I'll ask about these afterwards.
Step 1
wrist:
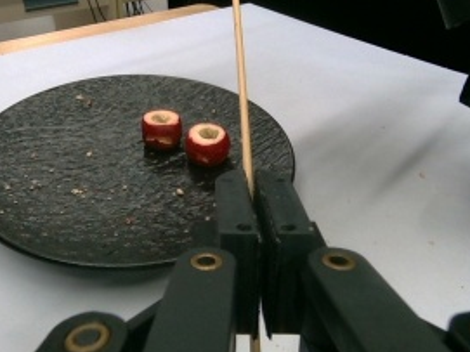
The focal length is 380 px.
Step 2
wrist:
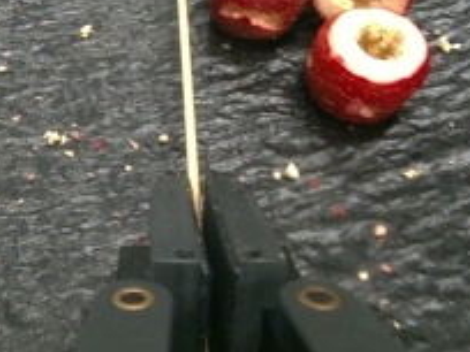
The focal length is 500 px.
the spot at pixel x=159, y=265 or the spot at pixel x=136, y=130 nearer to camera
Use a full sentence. Weighing the spot at pixel x=159, y=265 against the spot at pixel x=136, y=130 for camera distance, the nearer is the spot at pixel x=159, y=265.
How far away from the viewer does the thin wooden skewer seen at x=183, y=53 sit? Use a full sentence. The picture puts the thin wooden skewer seen at x=183, y=53 at a depth of 14 cm.
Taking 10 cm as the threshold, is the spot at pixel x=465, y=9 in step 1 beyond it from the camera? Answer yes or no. Yes
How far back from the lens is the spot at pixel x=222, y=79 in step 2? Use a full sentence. The range from the camera to the spot at pixel x=222, y=79 in step 2 is 15 cm.
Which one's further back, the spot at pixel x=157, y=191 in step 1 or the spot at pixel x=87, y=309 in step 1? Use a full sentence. As for the spot at pixel x=157, y=191 in step 1 and the spot at pixel x=87, y=309 in step 1, the farther away is the spot at pixel x=157, y=191 in step 1.
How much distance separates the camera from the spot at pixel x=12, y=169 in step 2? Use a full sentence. The spot at pixel x=12, y=169 in step 2 lies at roughly 12 cm from the camera.
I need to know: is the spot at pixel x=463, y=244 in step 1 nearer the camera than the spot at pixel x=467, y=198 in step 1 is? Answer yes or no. Yes
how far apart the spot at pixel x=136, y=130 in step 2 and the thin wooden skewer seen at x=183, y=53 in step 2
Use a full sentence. The Euclidean distance from the spot at pixel x=136, y=130 in step 2 to the thin wooden skewer seen at x=183, y=53 in step 2 measures 3 cm.
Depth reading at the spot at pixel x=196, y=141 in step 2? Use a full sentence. The camera's distance to the spot at pixel x=196, y=141 in step 2 comes out to 13 cm.
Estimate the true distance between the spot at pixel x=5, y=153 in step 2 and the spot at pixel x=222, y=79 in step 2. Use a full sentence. Measured in 3D, the distance from the spot at pixel x=5, y=153 in step 2 to the spot at pixel x=222, y=79 in step 2 is 6 cm.
